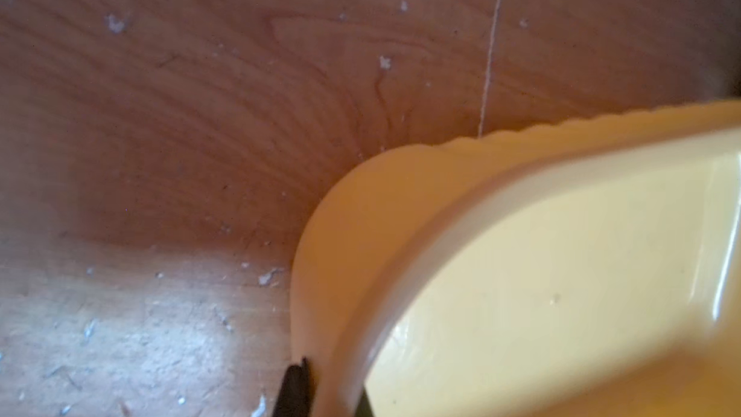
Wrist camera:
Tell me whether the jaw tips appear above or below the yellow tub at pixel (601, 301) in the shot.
below

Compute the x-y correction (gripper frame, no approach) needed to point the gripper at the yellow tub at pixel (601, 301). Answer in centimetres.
right: 13cm / down: 5cm

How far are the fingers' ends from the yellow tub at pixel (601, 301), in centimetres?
16cm

